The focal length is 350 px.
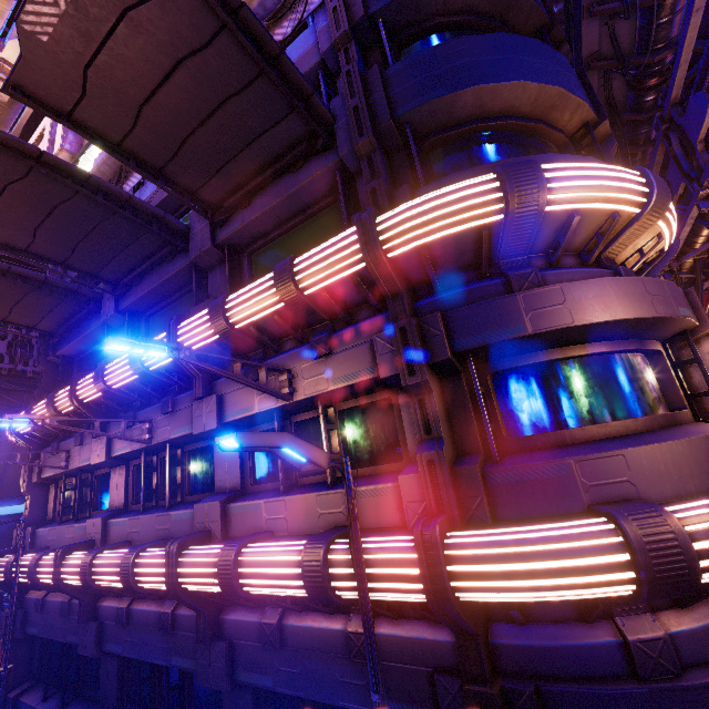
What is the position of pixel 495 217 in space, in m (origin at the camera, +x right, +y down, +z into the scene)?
(2.02, -1.96, 5.07)

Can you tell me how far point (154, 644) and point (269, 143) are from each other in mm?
11242

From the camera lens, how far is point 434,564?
4.17m

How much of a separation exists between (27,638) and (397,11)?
812 inches

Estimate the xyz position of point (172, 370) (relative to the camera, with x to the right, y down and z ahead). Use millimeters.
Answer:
(-4498, 396, 8750)

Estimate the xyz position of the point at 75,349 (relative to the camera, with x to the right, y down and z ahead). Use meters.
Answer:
(-10.84, -0.19, 13.79)

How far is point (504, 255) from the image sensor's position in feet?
18.2

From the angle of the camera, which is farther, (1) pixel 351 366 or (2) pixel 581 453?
(1) pixel 351 366

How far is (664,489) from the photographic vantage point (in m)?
4.27

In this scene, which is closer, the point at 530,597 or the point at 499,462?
the point at 530,597

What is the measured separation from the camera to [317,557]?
4.88 meters

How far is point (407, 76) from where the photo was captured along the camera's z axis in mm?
6816

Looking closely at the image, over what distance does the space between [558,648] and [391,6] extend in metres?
11.4

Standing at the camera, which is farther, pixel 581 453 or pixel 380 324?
pixel 380 324

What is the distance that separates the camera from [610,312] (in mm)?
4980

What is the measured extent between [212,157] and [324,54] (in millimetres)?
3508

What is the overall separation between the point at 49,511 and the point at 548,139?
1893cm

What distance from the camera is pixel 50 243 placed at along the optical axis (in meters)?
9.61

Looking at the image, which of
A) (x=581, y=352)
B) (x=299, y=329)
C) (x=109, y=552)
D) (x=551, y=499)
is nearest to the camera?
(x=551, y=499)

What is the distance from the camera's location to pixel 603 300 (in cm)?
504

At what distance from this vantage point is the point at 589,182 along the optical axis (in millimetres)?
4996

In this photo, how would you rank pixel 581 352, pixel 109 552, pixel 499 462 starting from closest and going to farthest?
pixel 499 462 → pixel 581 352 → pixel 109 552

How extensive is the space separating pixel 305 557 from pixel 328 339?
352cm
